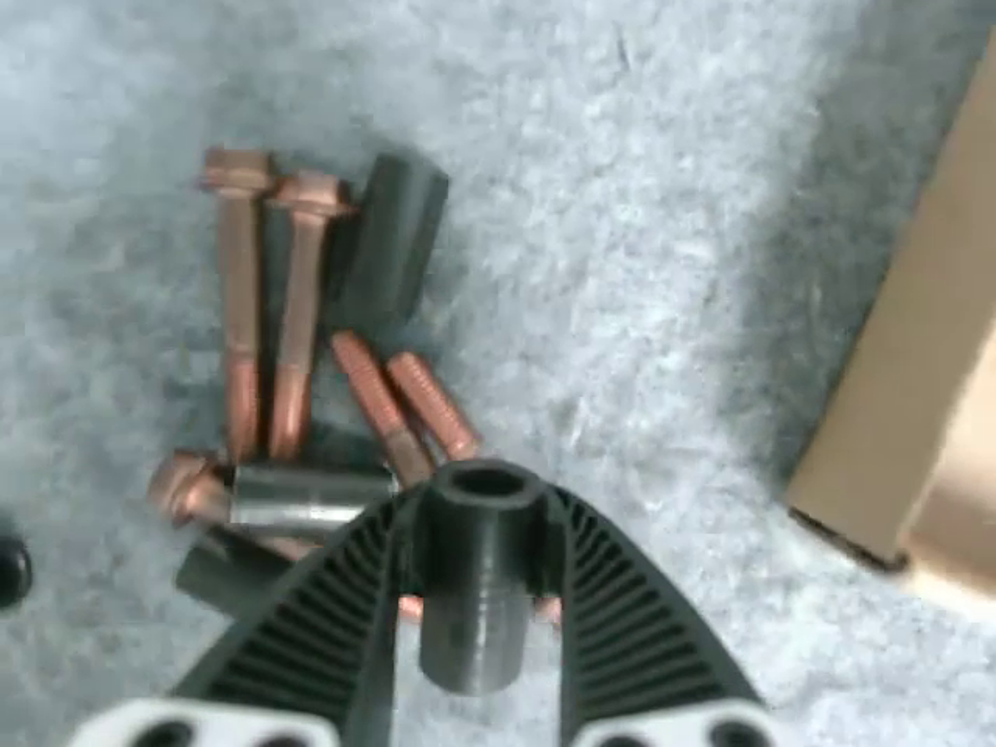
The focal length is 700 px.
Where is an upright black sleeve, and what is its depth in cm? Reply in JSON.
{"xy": [475, 584], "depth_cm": 11.5}
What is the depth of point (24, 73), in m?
0.166
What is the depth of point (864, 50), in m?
0.157
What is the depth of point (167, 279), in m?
0.167
